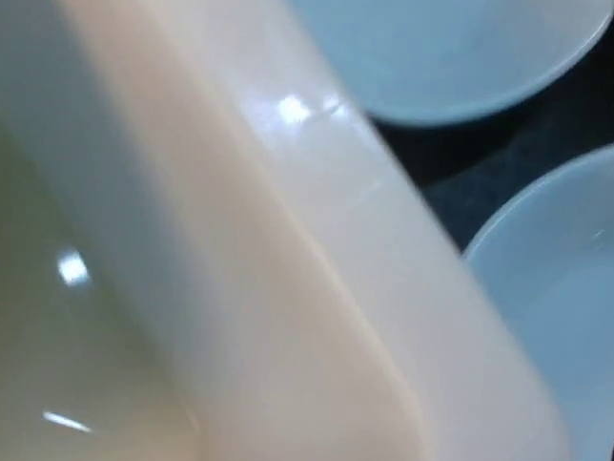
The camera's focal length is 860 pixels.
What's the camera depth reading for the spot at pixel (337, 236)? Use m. Approx. 0.122 metres
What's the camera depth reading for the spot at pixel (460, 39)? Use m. Approx. 0.302 metres
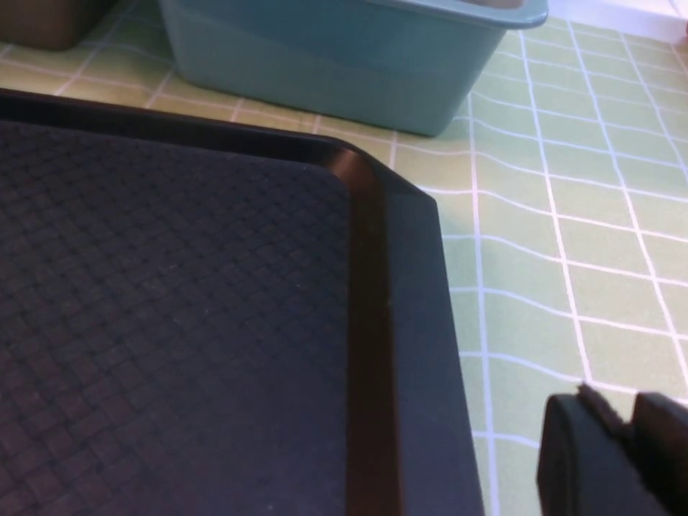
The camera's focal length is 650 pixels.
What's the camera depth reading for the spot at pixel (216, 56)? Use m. Approx. 0.377 metres
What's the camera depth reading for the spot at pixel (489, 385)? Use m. Approx. 0.267 metres
